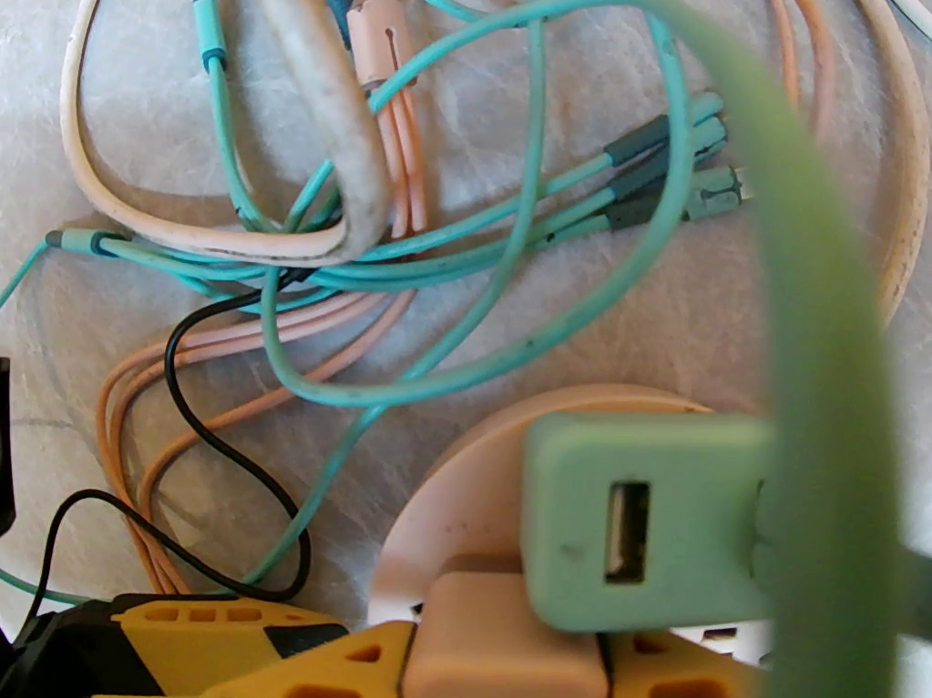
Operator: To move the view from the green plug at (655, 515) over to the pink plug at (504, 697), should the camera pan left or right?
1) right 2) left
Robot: 2
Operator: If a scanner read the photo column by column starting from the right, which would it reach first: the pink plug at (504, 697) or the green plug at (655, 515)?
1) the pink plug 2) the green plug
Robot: 2
